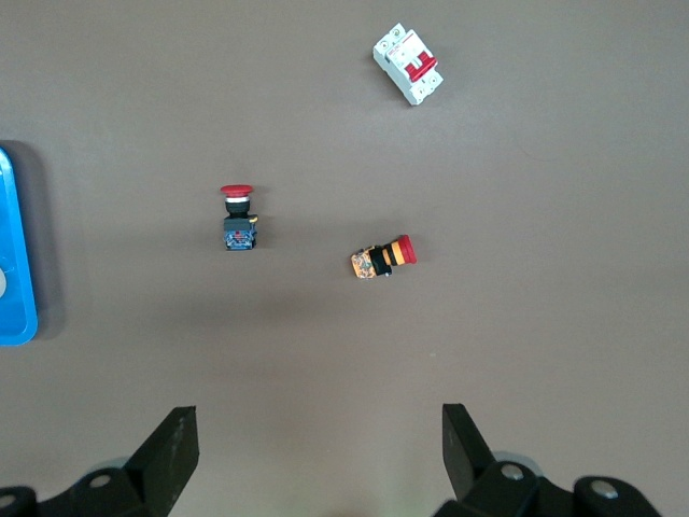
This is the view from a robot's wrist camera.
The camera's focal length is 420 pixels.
> Gripper-to-white breaker alignment offset, please. Say it as you would aloud.
three inches to the right / nine inches up
> How far past the fingertips, in the pointing direction, is the white breaker? Say it as you would aloud.
twelve inches
